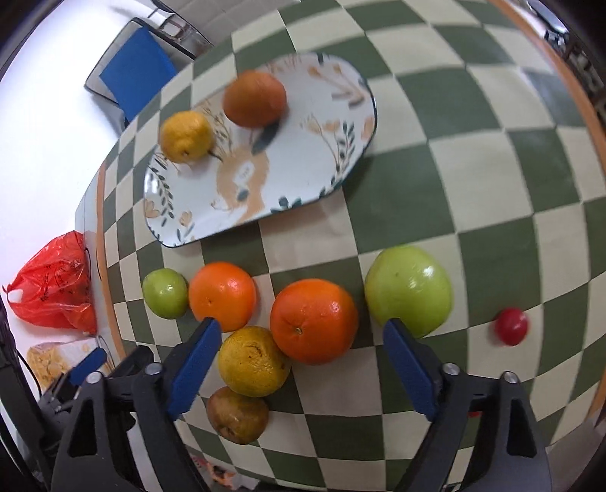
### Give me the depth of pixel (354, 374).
Around 178 millimetres.

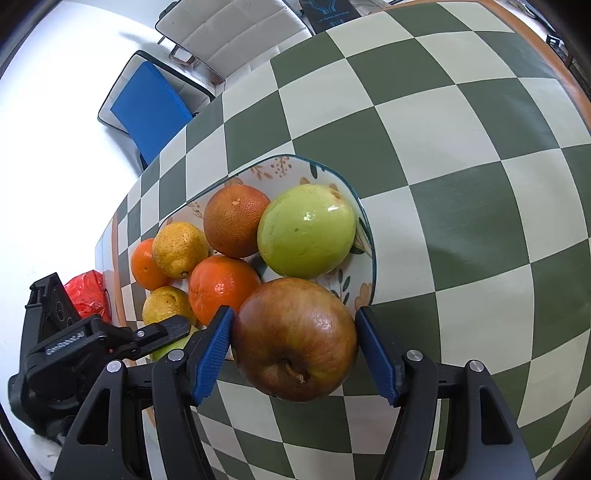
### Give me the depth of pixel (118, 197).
Around 732 millimetres.

